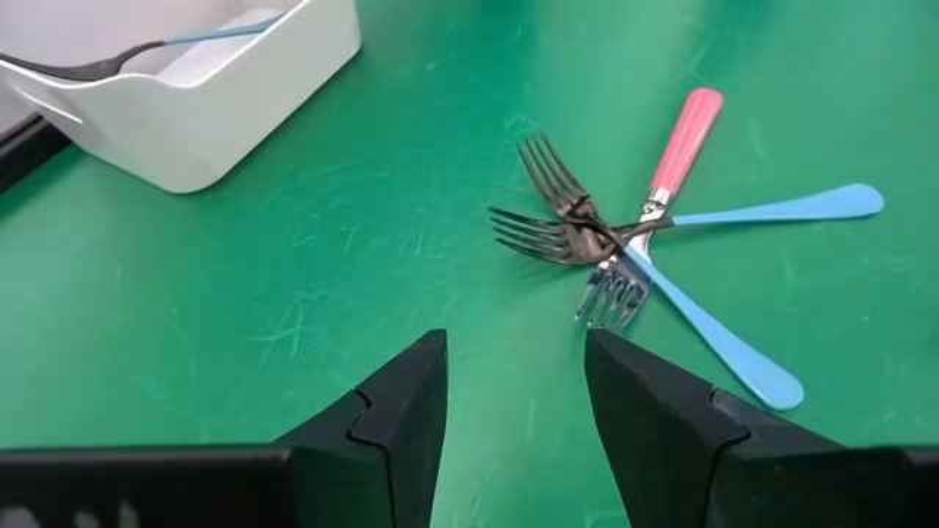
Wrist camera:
Operator: If you push the pink handle sideways from its right side, as seen from the camera, does it move away from the gripper or toward the gripper?
Robot: toward the gripper
Operator: Should the gripper head right in the camera's view if it wants to get sideways closer to the pink handle?
Robot: yes
